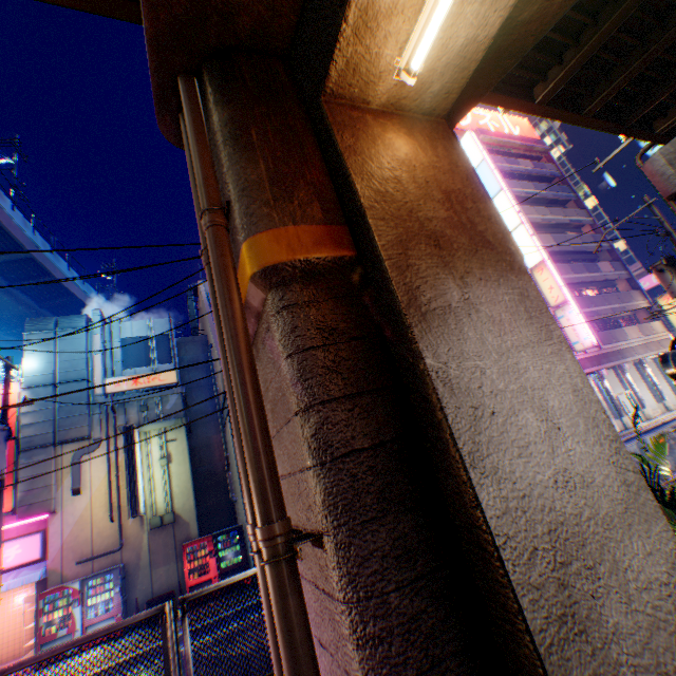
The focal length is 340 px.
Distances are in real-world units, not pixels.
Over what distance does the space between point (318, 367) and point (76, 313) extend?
42.3 m

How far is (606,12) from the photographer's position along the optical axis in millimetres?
6387

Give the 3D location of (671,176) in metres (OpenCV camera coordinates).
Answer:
(10.18, -4.92, 10.32)

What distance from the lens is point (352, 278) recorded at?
2.90 meters

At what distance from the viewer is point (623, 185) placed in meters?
61.8

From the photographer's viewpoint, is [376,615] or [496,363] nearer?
[376,615]

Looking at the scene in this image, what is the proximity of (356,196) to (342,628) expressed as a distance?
10.1 ft

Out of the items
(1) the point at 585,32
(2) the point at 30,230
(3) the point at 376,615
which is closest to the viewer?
(3) the point at 376,615

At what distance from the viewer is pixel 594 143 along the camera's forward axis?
214ft

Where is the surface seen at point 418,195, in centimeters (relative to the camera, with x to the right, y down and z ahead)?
(74, -129, 308)

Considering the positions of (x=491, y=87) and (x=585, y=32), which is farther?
(x=585, y=32)

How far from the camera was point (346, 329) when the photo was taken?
2.66 meters

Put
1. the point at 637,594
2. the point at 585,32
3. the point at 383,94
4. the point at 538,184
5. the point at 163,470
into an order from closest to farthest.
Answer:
the point at 637,594 → the point at 383,94 → the point at 585,32 → the point at 163,470 → the point at 538,184

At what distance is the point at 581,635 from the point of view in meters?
1.86

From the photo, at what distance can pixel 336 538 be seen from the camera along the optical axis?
2123 mm

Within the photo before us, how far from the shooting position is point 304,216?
116 inches

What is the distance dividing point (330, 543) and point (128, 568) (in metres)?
15.3

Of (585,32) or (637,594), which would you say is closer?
(637,594)

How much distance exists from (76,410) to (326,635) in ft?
52.2

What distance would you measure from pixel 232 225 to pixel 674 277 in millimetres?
18245

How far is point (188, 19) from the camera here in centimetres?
326

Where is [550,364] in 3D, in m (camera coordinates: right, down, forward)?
(1.71, 0.22, 2.71)

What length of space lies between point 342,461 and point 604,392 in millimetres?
28795
